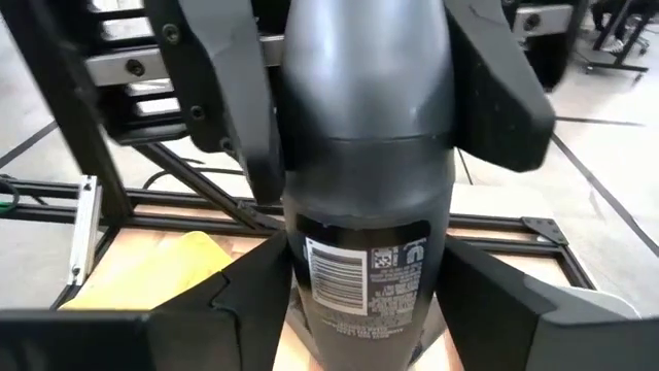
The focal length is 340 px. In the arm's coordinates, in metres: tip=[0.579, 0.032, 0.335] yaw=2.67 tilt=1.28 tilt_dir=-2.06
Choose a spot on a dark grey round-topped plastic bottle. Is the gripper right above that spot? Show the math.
Dark grey round-topped plastic bottle: at (366, 206)
Where the gripper would land: (362, 244)
Gap right in the picture ≈ -0.005 m
Gap up in the picture ≈ -0.021 m, ignoring height (the point only appears above the landing spot because of the viewpoint)
Picture right, in the arm's axes = (cos(yaw), sin(yaw)) = (cos(2.67), sin(2.67)) = (-0.891, 0.454)
Picture up, in the arm's axes = (-sin(yaw), cos(yaw)) = (-0.454, -0.891)
Move = gap right * picture right + gap up * picture up = -0.005 * (-0.891, 0.454) + (-0.021) * (-0.454, -0.891) = (0.014, 0.016) m
Goal = tip + move = (0.579, 0.032) + (0.014, 0.016) = (0.593, 0.048) m
Length of the move = sqrt(0.014^2 + 0.016^2) = 0.021 m
Lined up (within 0.02 m)? 0.021 >= 0.02, so no
